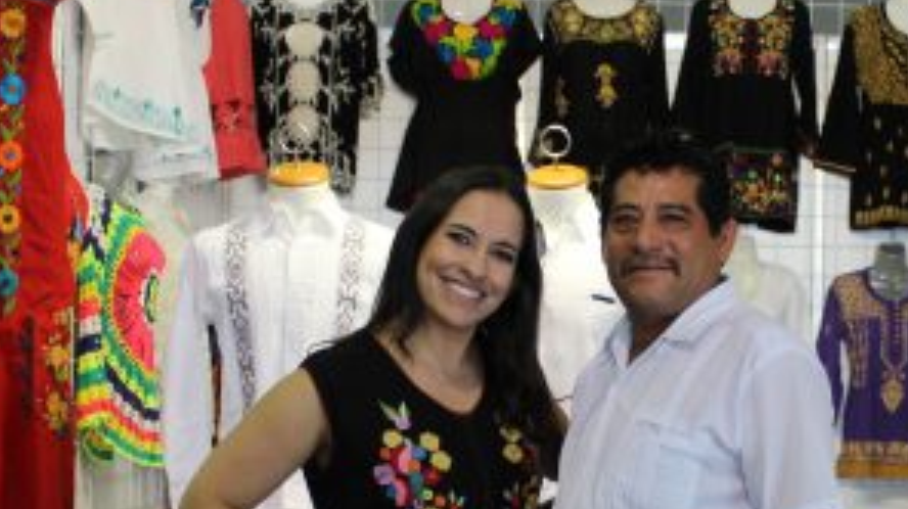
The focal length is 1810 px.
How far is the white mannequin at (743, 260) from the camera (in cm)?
460.5
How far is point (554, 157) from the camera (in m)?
4.27
